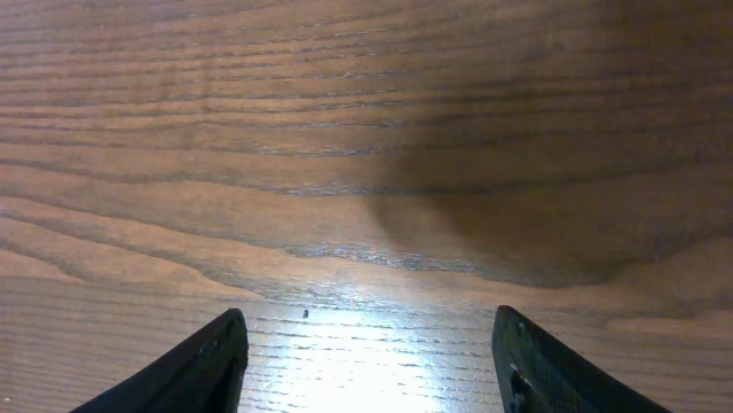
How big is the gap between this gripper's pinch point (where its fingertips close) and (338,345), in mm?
67

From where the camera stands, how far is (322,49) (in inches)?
6.22

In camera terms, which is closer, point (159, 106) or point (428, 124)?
point (428, 124)

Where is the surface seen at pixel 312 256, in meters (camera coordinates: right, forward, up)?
(-0.022, 0.159, -0.022)

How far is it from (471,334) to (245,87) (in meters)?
0.141

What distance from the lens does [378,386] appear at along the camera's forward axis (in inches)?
6.02

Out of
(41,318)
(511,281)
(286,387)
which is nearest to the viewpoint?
(511,281)

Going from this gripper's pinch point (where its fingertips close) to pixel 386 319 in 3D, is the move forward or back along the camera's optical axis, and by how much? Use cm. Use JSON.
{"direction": "forward", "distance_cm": 5.7}

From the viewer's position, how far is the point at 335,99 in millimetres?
156

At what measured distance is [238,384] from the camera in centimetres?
9.0

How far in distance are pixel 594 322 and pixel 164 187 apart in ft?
0.626

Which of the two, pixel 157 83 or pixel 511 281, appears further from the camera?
pixel 157 83

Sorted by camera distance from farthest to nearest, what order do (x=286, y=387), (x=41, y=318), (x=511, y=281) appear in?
(x=41, y=318)
(x=286, y=387)
(x=511, y=281)

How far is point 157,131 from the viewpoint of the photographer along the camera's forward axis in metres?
0.177

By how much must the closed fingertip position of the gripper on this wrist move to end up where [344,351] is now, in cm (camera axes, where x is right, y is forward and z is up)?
(-0.8, 6.1, -2.7)

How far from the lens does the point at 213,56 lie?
170 mm

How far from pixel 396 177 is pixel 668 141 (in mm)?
96

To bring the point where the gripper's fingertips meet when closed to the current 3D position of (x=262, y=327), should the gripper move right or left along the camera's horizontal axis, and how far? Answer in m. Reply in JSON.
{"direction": "left", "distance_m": 0.044}

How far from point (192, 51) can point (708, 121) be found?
207 mm

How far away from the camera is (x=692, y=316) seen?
0.127 meters

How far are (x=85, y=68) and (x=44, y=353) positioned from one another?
15.0 centimetres

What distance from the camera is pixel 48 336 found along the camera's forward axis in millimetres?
193

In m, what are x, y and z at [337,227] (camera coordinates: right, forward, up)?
(-0.011, 0.157, -0.010)

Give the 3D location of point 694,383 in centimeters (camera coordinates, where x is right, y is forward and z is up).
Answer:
(11.4, 12.7, -6.2)

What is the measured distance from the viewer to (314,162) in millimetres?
159

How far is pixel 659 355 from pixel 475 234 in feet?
0.245

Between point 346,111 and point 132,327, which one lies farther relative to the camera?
point 132,327
